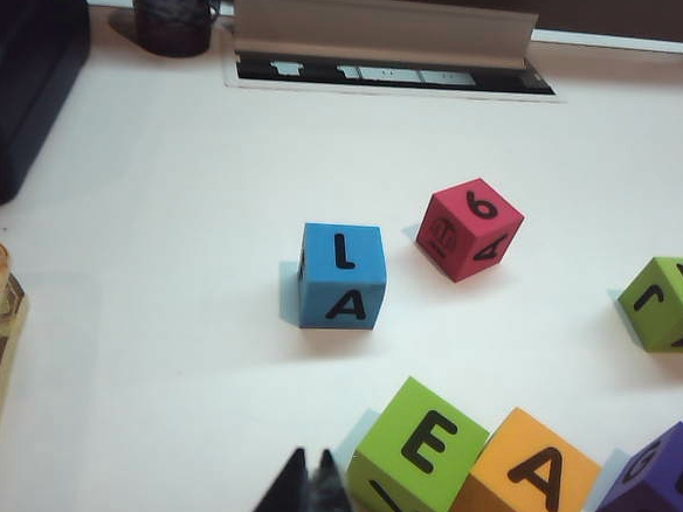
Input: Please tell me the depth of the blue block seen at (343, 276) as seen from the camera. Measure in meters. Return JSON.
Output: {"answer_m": 0.322}
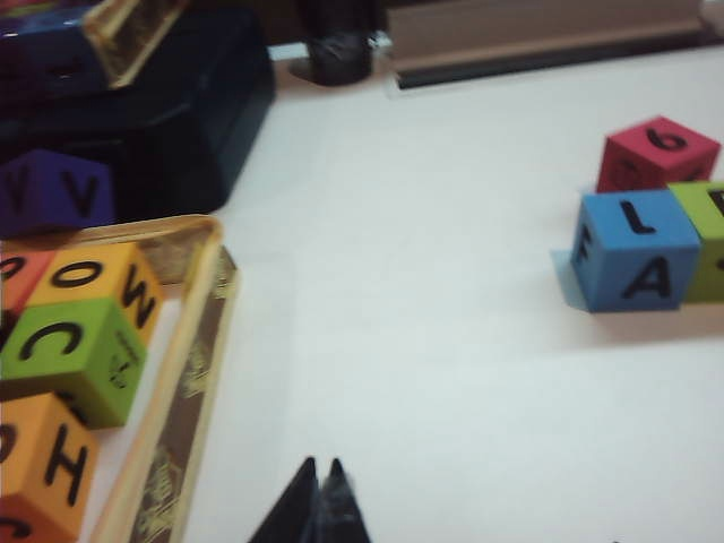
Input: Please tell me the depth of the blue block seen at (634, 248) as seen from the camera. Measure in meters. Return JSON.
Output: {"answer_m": 0.273}
